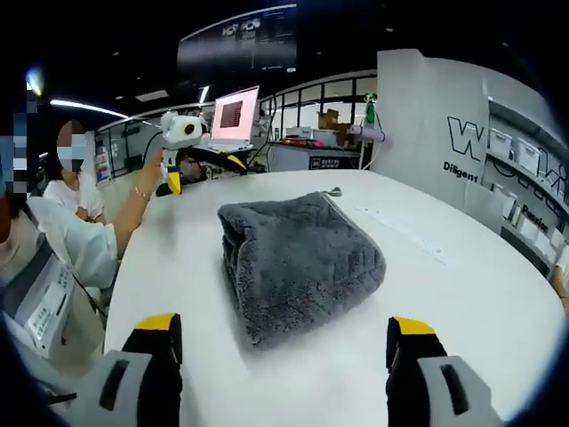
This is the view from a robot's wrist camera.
**Question:** Estimate the camera's range to the surface at (322, 142).
Options: 150 cm | 92 cm | 57 cm | 243 cm
**Answer:** 243 cm

**Question:** Range to the pale ruler-like strip at (404, 233)?
Options: 38 cm | 77 cm
**Answer:** 38 cm

**Question:** I need to know: is the laptop at (231, 117) over 90 cm from the camera?
Options: No | Yes
**Answer:** No

**Question:** The surface at (328, 294) and the pale ruler-like strip at (404, 233): distance?
Options: 16 cm | 33 cm
**Answer:** 33 cm

**Question:** Of the surface at (328, 294) and the surface at (136, 225), which has the smaller depth?
Options: the surface at (328, 294) | the surface at (136, 225)
**Answer:** the surface at (328, 294)

**Question:** quick q: the towel at (301, 262) farther from cam than the surface at (212, 149)?
Options: No | Yes
**Answer:** No

**Question:** Not the pixel distance, the real one: how far is the laptop at (231, 117) from the towel at (301, 262)?
Options: 73 cm | 39 cm
**Answer:** 73 cm

**Question:** What's the camera depth reading for the surface at (330, 179)?
Options: 38 cm | 76 cm
**Answer:** 76 cm

